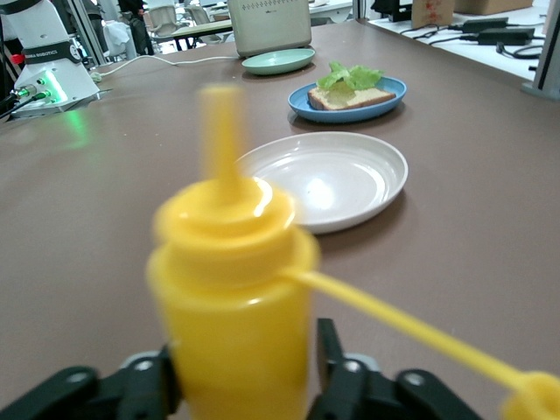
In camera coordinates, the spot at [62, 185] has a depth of 49.5 cm.
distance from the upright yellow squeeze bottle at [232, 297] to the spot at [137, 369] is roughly 4.1 cm
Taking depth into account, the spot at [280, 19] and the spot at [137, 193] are 81.5 cm apart.
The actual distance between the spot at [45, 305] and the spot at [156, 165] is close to 25.9 cm.
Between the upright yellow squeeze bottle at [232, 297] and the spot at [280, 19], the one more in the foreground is the upright yellow squeeze bottle at [232, 297].
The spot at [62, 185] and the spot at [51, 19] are 61.2 cm apart.
